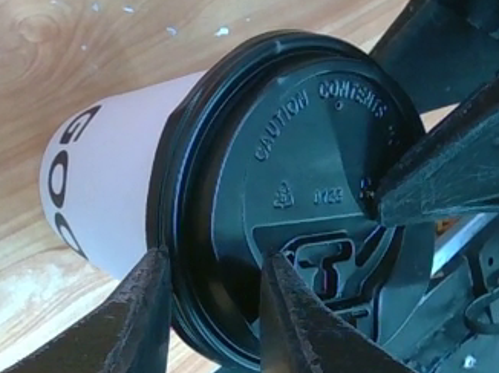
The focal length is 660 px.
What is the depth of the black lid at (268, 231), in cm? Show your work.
True size ≈ 8.1 cm
Opposite edges: (238, 363), (314, 35)
Size in pixels = sqrt((314 - 238)^2 + (363 - 35)^2) = 337 px
Depth = focal length * true size / size in pixels = 660 * 8.1 / 337 = 15.9 cm
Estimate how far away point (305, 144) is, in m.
0.158
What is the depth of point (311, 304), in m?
0.111
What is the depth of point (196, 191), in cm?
14.7
